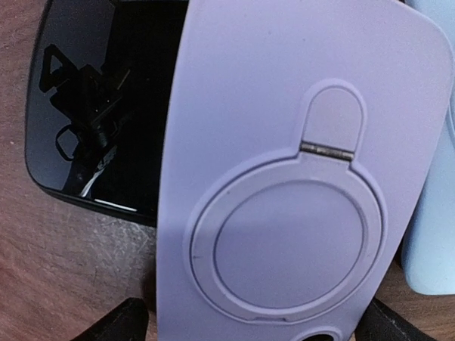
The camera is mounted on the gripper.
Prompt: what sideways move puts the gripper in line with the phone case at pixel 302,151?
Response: Looks like 12mm right.

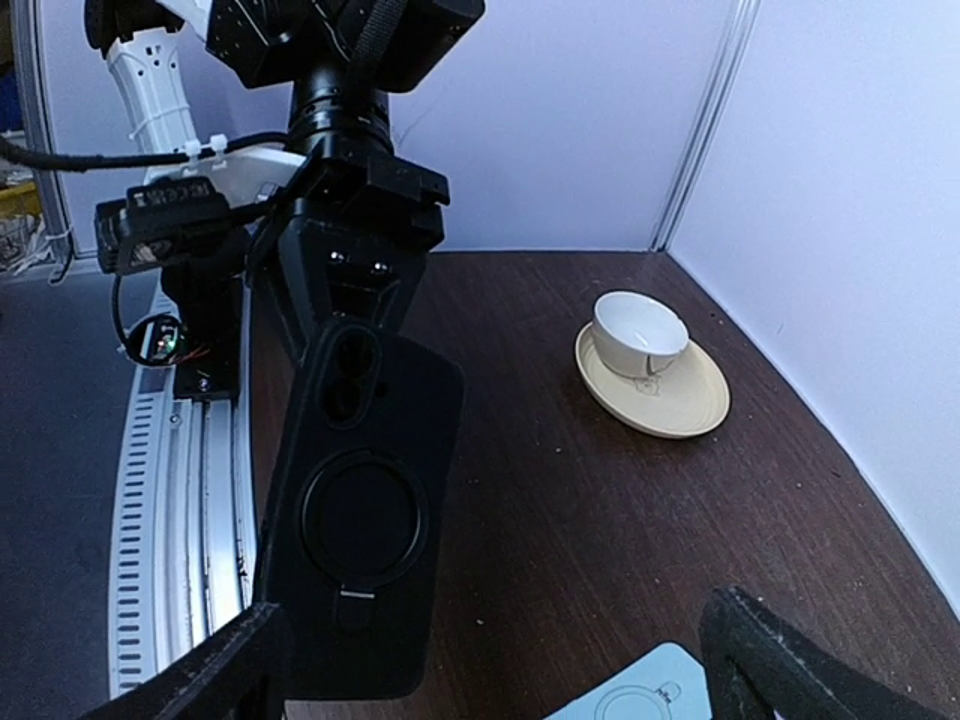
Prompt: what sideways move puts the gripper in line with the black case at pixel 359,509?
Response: Looks like 50mm left.

